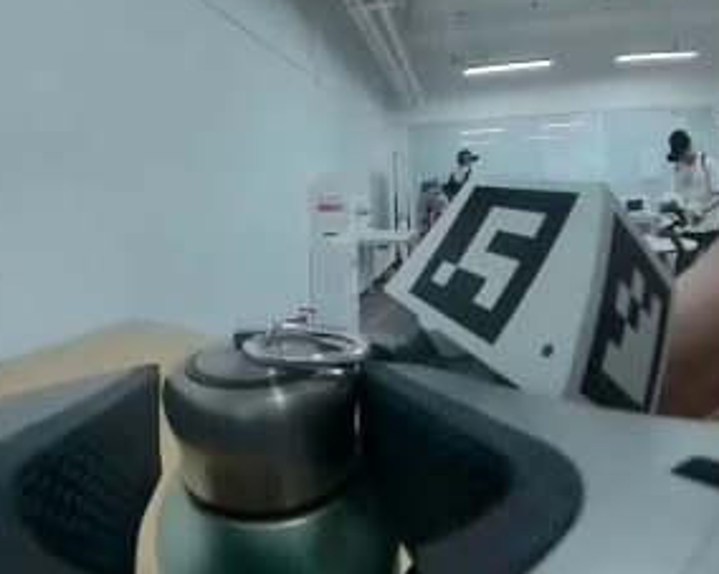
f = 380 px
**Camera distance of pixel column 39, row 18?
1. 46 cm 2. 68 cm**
2. 68 cm

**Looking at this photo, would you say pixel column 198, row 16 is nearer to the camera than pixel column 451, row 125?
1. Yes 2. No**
1. Yes

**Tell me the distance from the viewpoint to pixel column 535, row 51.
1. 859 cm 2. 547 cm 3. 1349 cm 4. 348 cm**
2. 547 cm

